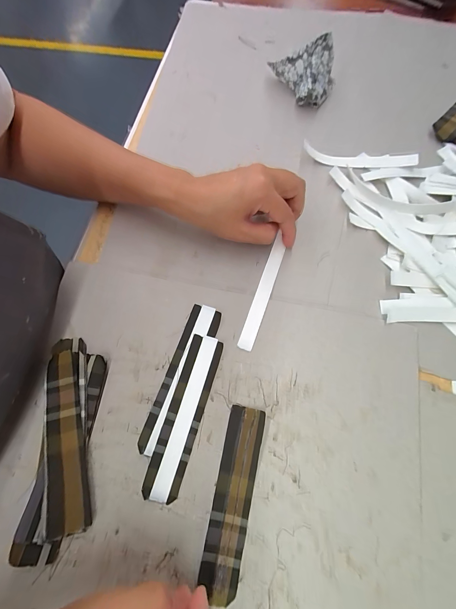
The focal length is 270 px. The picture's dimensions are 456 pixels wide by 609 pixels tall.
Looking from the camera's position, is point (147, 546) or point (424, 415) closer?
point (147, 546)

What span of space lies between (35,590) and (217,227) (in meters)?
0.33

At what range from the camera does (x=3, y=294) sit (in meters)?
0.18

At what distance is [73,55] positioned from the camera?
5.059ft

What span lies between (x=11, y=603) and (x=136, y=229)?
33.3 cm

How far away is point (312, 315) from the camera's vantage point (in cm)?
27.8

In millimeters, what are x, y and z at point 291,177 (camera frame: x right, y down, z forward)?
(63, -126, 269)

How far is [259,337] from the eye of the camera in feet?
0.89

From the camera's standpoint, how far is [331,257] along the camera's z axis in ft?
0.98

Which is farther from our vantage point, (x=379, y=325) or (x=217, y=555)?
(x=379, y=325)

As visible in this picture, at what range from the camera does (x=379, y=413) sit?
0.816ft

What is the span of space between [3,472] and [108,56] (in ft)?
6.48

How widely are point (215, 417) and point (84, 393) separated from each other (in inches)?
4.74

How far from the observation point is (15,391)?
23.0cm

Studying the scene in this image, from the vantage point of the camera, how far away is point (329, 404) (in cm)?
25.2

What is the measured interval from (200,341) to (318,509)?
6.87 inches

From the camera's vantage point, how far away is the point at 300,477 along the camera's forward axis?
0.766ft

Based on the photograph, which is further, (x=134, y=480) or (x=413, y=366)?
(x=413, y=366)

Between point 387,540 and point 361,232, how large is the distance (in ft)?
0.94

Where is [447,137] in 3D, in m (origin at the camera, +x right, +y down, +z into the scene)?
(0.278, -0.211, 0.343)

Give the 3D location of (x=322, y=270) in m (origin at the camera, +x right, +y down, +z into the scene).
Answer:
(0.104, -0.038, 0.296)
